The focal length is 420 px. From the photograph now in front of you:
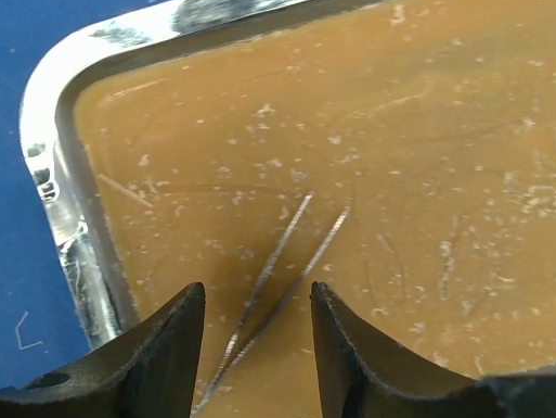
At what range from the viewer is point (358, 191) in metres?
0.162

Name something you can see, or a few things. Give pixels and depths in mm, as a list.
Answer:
- tray floor (449,171): 162 mm

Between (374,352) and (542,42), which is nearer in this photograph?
(374,352)

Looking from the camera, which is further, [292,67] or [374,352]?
[292,67]

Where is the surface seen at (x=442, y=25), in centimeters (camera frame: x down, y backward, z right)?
(-6.8, -15.6, 6.1)

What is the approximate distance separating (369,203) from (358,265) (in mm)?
25

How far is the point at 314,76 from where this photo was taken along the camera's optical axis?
15.8cm

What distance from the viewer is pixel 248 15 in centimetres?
14.8

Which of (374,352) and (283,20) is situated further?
(283,20)

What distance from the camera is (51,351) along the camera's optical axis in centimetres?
16.8

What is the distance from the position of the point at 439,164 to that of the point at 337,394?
0.106 meters

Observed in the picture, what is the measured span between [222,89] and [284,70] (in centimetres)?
2.4

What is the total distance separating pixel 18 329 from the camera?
0.167m

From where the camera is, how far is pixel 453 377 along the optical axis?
69 mm

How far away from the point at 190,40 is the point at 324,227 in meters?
0.084

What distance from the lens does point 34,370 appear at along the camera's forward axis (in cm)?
16.9

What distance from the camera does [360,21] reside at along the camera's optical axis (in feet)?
0.511

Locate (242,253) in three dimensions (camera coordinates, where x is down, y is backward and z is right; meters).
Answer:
(0.017, -0.164, -0.014)
